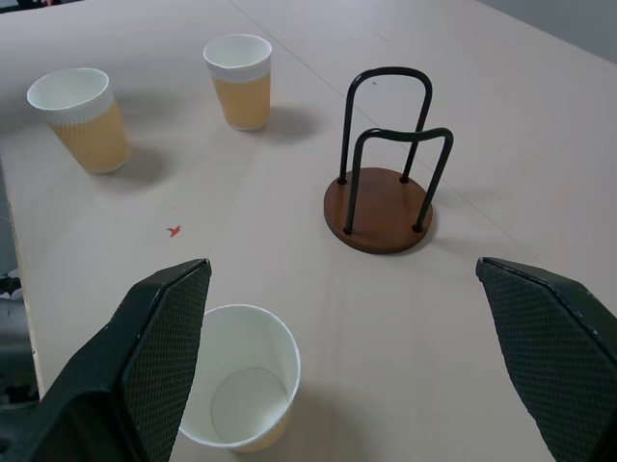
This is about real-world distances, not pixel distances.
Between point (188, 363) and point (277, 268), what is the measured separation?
0.799ft

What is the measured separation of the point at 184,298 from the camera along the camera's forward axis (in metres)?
0.083

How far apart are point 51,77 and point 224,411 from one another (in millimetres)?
347

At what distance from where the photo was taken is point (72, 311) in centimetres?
30.2

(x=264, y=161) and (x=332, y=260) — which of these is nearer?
(x=332, y=260)

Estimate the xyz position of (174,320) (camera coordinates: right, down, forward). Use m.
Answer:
(-0.026, 0.018, 0.076)

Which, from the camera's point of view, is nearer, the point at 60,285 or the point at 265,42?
the point at 60,285

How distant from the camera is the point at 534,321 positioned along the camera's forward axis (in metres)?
0.079

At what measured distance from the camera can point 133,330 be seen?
6.5 cm

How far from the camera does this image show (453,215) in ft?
1.205

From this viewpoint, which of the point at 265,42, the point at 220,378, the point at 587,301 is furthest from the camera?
the point at 265,42

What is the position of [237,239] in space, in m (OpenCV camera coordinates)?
(-0.061, 0.007, 0.345)

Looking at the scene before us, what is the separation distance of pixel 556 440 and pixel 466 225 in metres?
0.311

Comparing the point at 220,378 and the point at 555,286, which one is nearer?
the point at 555,286

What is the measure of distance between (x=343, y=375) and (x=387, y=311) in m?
0.064

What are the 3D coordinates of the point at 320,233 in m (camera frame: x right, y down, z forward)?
(0.015, 0.002, 0.351)

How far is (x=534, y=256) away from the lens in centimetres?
34.0

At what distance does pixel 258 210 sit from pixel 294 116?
0.154 m

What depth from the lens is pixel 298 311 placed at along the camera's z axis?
0.303 m

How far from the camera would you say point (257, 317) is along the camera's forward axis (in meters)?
0.213

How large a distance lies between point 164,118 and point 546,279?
45.8cm

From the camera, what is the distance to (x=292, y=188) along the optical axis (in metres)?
0.386

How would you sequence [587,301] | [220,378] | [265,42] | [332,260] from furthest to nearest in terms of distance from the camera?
[265,42] > [332,260] > [220,378] > [587,301]
